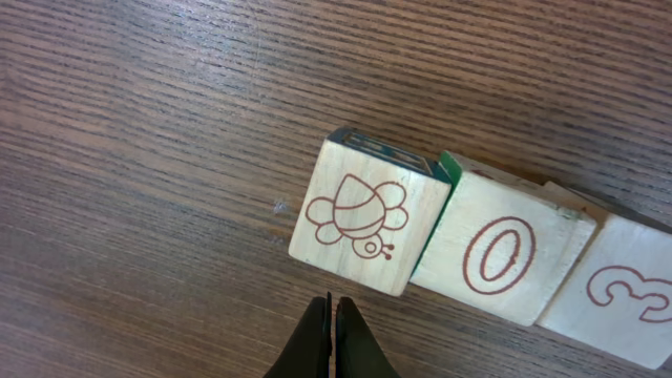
Input: What is the distance between the camera and the bee cube at 362,215 (inches)? Leave out the unit.
Output: 3.0
Input: What's the z-distance of point 645,289 from the camera (inches)? Leave out the unit.
Output: 2.8
Input: Determine whether point 274,321 is positioned at a distance of less than 8 in from the camera. (yes/no)
Output: yes
Input: I wonder if point 397,263 is further away from the camera than point 300,279. (yes/no)
Output: no
Input: Which has the larger depth value, point 390,90 or point 126,350?
Output: point 126,350
Input: Is point 39,45 less than 8 in out from the lens? (yes/no)
Output: yes
Input: what is distance between point 390,90 and the bee cube at 362,215
[inches] Leave out the unit.
Output: 1.6
